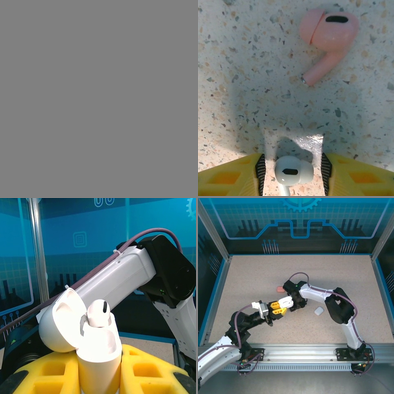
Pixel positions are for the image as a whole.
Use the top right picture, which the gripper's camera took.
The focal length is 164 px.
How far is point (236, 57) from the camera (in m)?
0.078
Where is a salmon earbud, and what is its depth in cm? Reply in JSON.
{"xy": [328, 34], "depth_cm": 5.8}
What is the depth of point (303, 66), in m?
0.076
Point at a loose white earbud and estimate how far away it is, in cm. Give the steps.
Location: (293, 171)
Edge pixels: (278, 182), (306, 161)
Size in pixels = √((306 - 278)² + (182 - 161)²) = 35 px
Real size ≈ 1.9 cm
Depth = focal length × real size / size in pixels = 164 × 1.9 / 35 = 8.9 cm
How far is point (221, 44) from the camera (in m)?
0.076
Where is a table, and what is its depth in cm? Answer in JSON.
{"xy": [206, 82], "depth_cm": 8.4}
